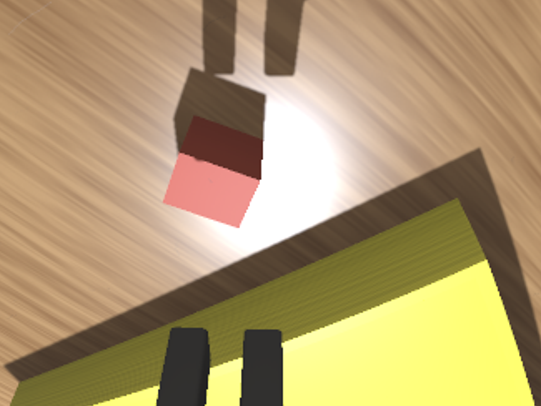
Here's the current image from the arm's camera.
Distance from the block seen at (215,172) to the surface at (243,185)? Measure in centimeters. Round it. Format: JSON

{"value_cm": 1}

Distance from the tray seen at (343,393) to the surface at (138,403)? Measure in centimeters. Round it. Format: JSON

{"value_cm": 12}

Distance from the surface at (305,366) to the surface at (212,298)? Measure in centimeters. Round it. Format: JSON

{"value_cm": 6}

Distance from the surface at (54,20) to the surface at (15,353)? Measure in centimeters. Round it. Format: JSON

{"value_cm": 19}

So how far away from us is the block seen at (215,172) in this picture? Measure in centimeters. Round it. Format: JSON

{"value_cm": 15}

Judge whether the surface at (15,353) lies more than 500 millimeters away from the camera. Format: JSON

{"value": false}

